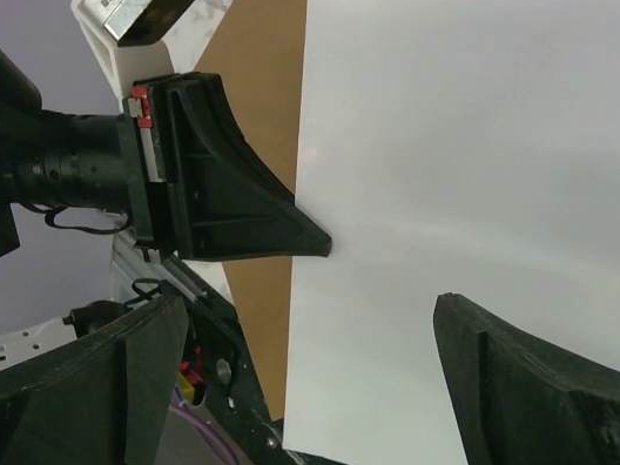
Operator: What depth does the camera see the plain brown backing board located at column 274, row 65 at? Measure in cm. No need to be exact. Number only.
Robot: 44
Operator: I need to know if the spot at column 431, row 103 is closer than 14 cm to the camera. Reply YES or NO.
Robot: NO.
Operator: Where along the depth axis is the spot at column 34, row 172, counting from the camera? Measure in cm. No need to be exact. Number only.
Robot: 27
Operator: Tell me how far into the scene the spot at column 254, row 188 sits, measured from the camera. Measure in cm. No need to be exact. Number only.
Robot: 26
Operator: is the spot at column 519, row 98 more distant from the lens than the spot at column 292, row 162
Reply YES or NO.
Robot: NO.
